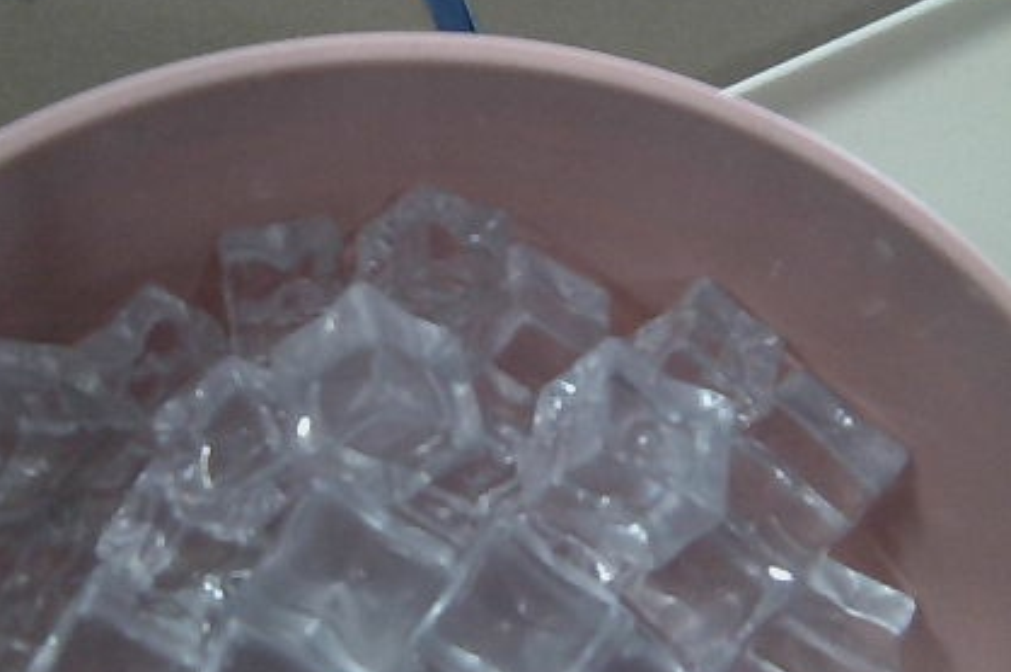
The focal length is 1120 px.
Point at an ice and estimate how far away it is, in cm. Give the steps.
Pixel: (281, 276)
Edges: (223, 297), (342, 276)
Span in the image = √((342 − 223)² + (297 − 276)²) = 121 px
Real span ≈ 1.8 cm
Distance from the camera = focal length × real span / span in the image = 1120 × 1.8 / 121 = 16.7 cm
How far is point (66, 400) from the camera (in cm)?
16.1
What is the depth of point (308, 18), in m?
0.23
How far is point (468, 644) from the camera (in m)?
0.16
